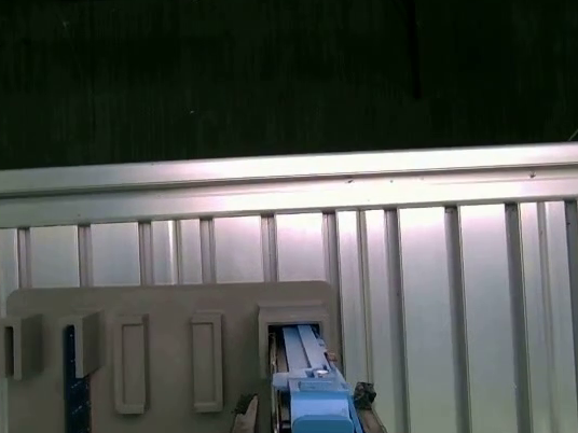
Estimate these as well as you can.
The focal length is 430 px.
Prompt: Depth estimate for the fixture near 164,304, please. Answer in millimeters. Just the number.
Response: 262

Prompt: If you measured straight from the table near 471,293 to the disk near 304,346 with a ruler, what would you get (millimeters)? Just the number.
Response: 141

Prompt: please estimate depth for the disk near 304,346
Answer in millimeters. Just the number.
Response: 192

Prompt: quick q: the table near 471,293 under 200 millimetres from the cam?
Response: No.

